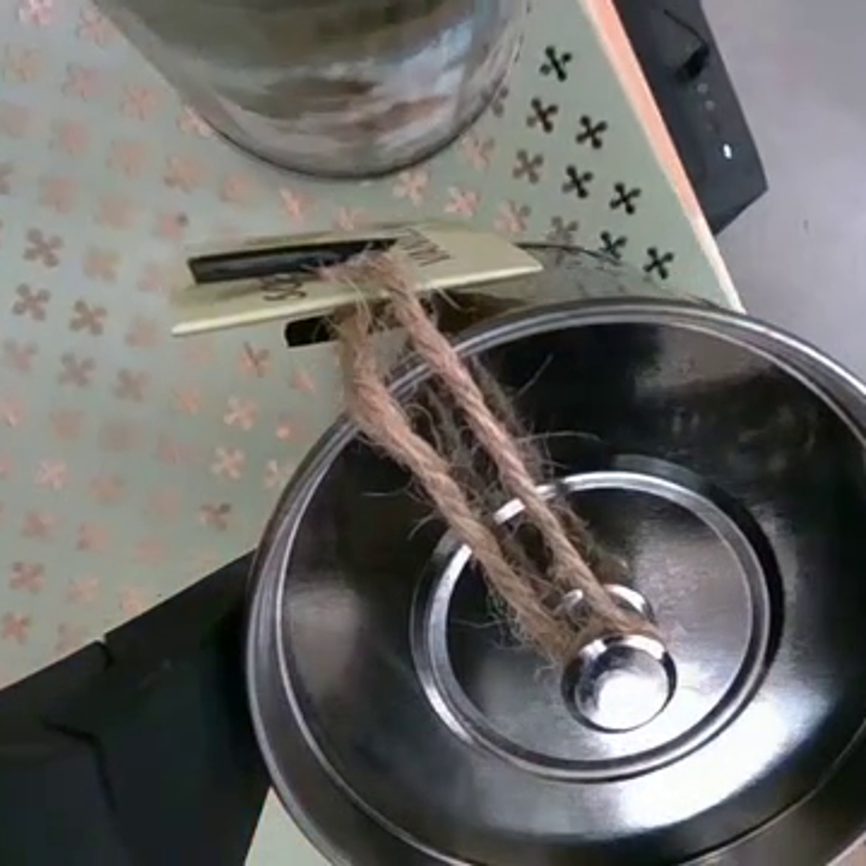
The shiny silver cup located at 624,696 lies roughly 32 millimeters from the fingertips.
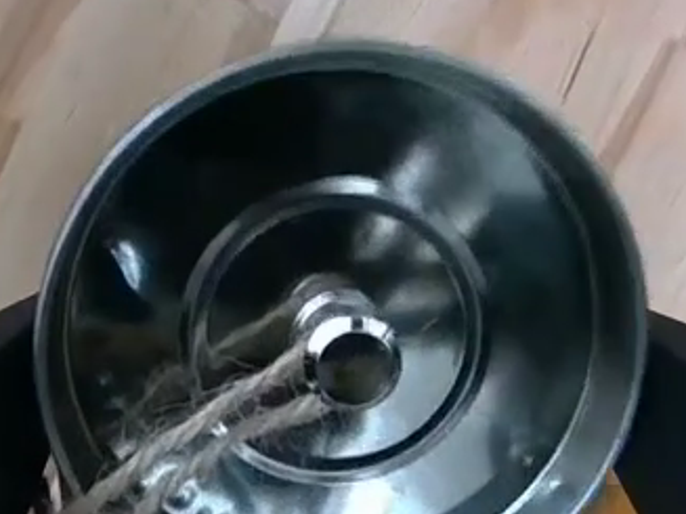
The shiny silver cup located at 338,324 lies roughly 29 millimeters from the fingertips.
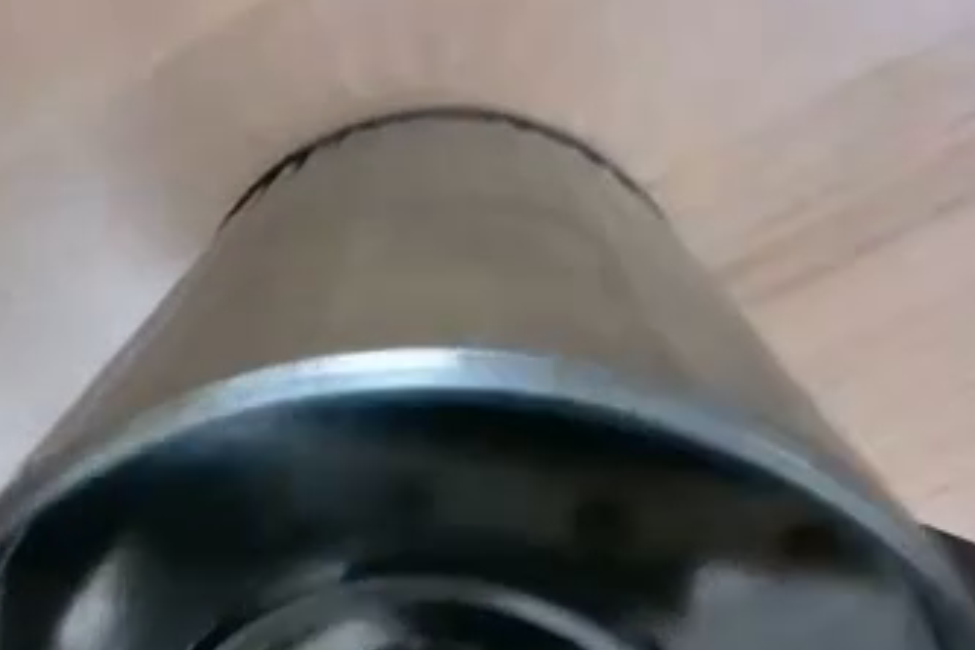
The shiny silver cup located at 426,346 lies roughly 58 millimeters from the fingertips.
